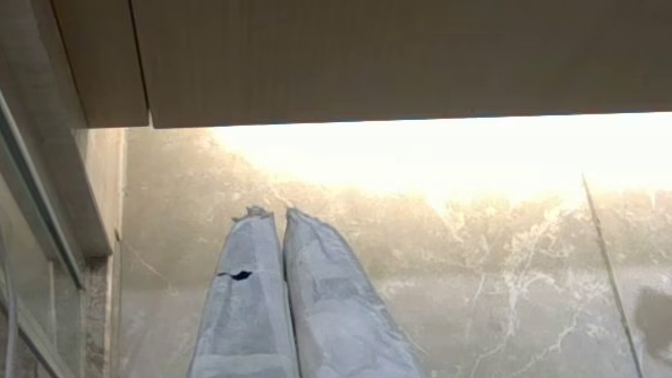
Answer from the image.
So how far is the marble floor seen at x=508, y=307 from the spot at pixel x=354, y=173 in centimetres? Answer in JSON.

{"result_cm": 22.2}

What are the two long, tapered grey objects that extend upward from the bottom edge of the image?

Gripper fingers

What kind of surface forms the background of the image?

A veined, marble-like surface

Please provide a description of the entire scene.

Two gripper fingers with a worn grey covering extend toward a beige-grey, marble-like surface with pale veins. A brown panel spans the top of the view, with a bright glow along its lower edge. Part of a framed, glass-like structure is visible on the left.

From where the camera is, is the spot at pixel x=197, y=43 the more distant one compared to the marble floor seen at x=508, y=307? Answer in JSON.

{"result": false}

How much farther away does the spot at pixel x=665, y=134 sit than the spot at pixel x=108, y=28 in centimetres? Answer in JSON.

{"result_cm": 38.2}

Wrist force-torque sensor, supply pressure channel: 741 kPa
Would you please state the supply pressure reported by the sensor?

The reported supply pressure is 741 kPa.

